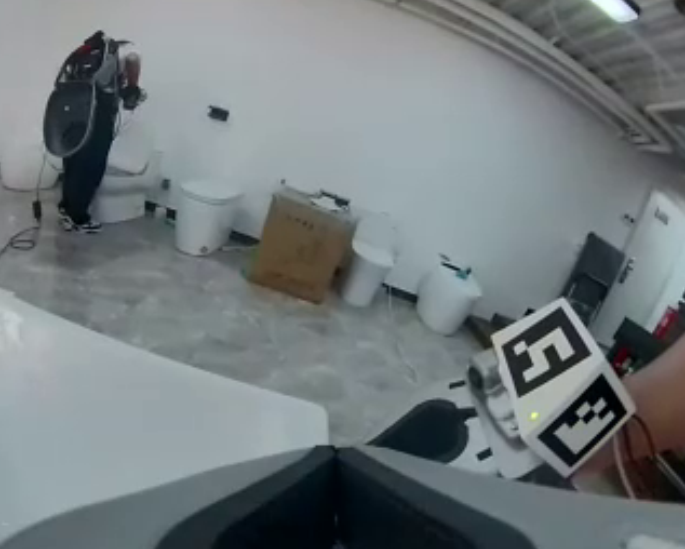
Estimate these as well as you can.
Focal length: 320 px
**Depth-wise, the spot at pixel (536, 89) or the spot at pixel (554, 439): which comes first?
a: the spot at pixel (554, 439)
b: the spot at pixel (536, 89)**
a

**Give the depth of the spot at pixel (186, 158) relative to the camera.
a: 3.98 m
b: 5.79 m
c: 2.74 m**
c

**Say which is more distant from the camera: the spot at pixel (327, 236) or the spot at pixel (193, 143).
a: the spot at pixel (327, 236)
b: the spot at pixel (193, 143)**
b

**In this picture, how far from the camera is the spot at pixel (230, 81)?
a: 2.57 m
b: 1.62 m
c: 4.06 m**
a

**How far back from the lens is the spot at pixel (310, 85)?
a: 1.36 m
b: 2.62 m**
b

